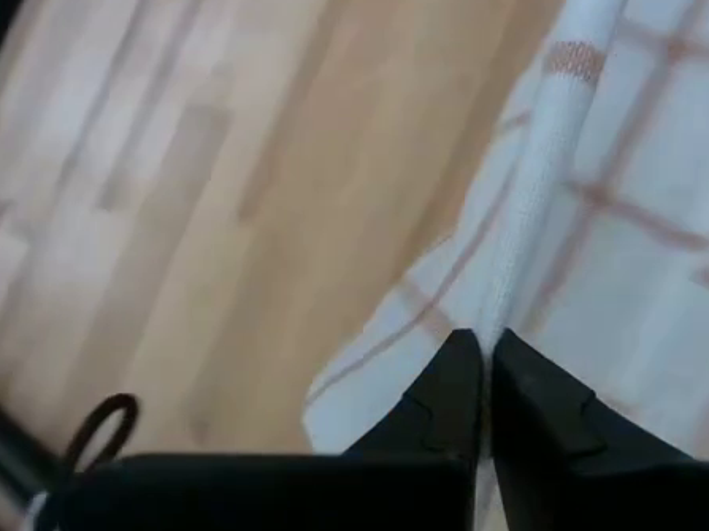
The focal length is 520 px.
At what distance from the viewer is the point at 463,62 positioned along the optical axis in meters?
0.235

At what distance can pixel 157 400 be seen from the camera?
0.932 ft

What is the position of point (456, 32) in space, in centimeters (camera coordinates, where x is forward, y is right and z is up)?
(24.0, 4.9, 11.1)

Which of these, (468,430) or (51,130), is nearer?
(468,430)

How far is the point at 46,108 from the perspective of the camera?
15.10 inches

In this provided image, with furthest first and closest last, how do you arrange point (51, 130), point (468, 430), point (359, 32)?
point (51, 130) > point (359, 32) > point (468, 430)

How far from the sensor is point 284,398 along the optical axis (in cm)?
24.7

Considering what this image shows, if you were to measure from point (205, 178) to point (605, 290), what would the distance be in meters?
0.218

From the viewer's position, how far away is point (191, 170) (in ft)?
1.002

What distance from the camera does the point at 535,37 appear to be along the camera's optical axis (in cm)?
22.1

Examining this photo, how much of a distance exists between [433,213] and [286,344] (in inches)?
3.73

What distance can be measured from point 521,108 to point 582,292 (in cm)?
8.5

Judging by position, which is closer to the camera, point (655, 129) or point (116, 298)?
point (655, 129)

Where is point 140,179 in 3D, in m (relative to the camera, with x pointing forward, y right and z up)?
(0.324, -0.126, 0.051)

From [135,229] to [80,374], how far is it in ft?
0.294

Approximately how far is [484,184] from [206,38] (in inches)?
8.01

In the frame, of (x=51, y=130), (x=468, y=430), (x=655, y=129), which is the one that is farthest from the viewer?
(x=51, y=130)

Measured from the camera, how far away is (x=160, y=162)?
12.54 inches

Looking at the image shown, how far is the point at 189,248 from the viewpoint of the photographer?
0.294 meters

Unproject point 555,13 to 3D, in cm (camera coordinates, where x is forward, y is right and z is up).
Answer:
(21.8, 8.9, 11.2)

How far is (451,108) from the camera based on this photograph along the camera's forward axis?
0.767 ft

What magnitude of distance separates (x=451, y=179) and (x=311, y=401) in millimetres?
119
